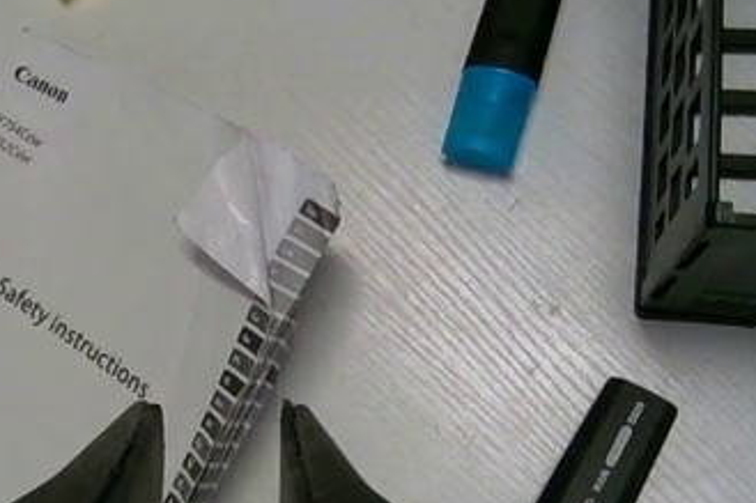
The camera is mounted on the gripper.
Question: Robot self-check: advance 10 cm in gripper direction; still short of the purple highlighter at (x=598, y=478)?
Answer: no

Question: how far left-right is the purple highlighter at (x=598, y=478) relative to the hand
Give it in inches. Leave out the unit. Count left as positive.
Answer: -4.5

